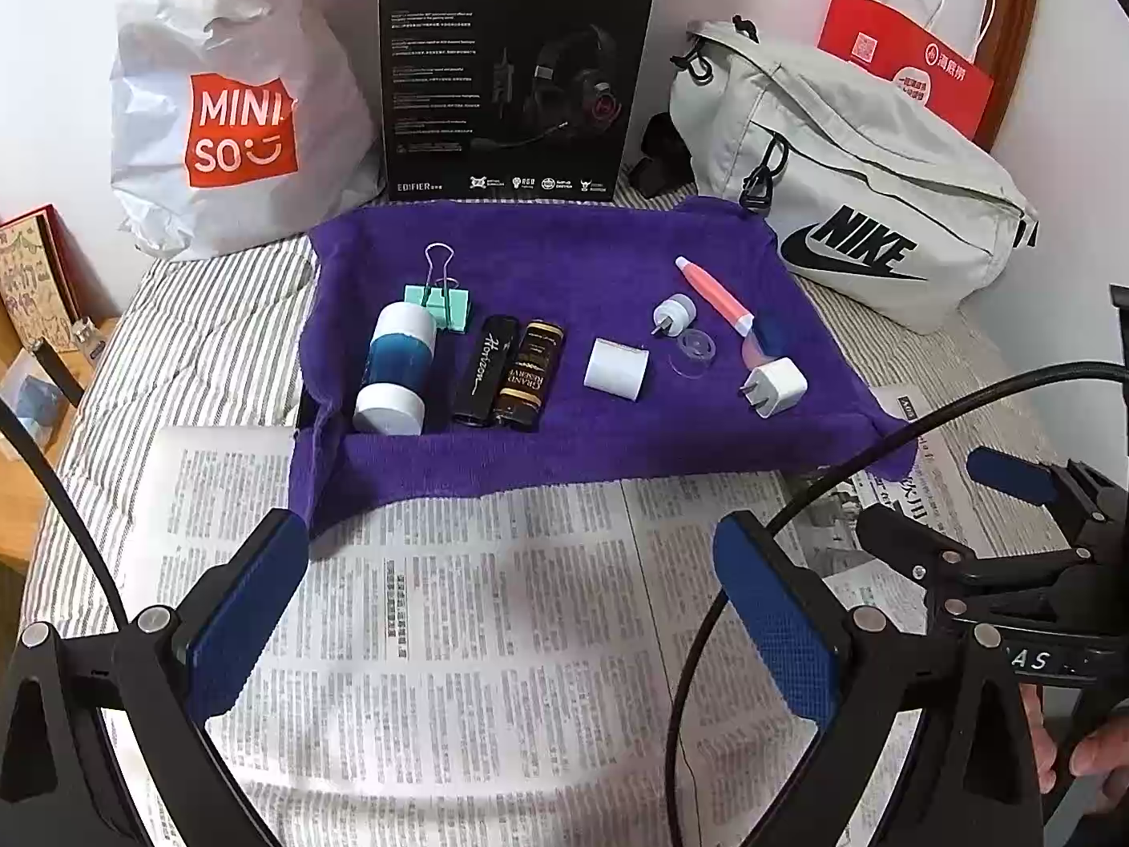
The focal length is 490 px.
[request] Would the claim that the white roll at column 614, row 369 is smaller than the purple towel at column 592, row 271 be incorrect for the real objects?
[reply] no
[request] Is the statement that the purple towel at column 592, row 271 outsizes the white roll in real life untrue?
[reply] no
